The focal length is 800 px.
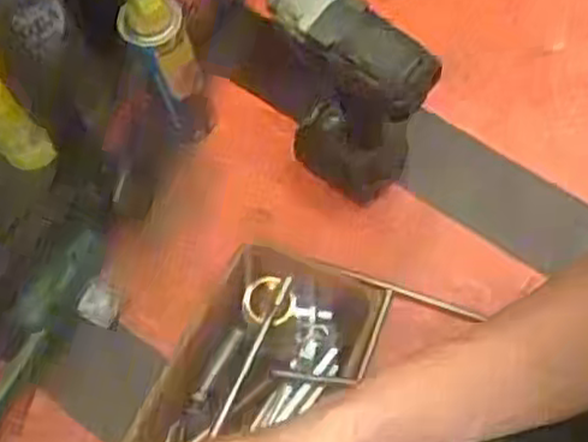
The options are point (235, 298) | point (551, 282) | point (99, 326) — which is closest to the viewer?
point (551, 282)

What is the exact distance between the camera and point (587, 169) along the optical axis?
0.93 m

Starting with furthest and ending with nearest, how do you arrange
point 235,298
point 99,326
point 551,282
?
point 99,326, point 235,298, point 551,282

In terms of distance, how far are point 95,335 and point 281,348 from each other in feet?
0.67

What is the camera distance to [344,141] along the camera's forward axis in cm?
83.0

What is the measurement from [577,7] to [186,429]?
67.1 cm

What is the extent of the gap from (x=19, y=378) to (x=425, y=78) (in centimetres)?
49.9

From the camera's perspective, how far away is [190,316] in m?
0.89

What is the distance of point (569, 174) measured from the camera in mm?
924

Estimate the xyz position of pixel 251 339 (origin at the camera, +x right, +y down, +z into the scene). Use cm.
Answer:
(-4.1, 11.6, 78.4)

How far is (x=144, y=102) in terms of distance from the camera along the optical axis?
0.86 m

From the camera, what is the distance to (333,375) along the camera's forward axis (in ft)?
2.42

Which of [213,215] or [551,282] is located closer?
[551,282]

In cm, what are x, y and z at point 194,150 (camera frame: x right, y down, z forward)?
(-11.6, -8.2, 92.8)

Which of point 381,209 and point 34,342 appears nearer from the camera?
point 34,342

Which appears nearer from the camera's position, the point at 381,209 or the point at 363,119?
the point at 363,119

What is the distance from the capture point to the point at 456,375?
16.47 inches

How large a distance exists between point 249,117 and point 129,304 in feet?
0.83

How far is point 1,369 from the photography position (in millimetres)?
810

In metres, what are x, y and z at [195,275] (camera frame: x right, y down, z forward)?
(-0.110, 0.061, 0.899)

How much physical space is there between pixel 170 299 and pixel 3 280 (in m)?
0.18

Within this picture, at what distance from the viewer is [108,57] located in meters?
0.80

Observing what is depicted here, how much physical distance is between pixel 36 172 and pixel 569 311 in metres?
0.53
